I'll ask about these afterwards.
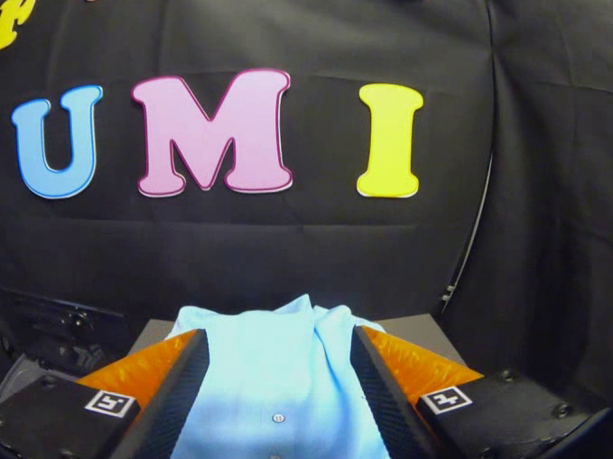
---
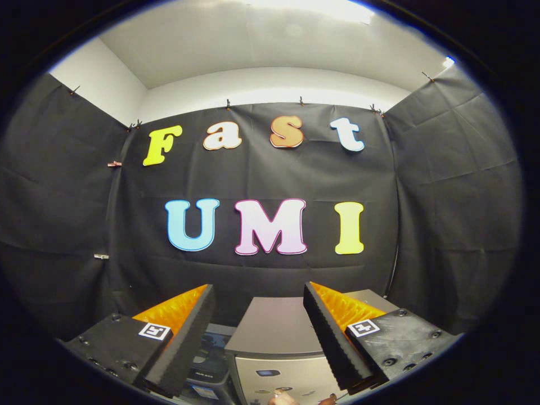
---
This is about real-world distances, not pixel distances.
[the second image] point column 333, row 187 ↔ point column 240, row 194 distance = 49.4 cm
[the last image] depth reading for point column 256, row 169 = 98.7 cm
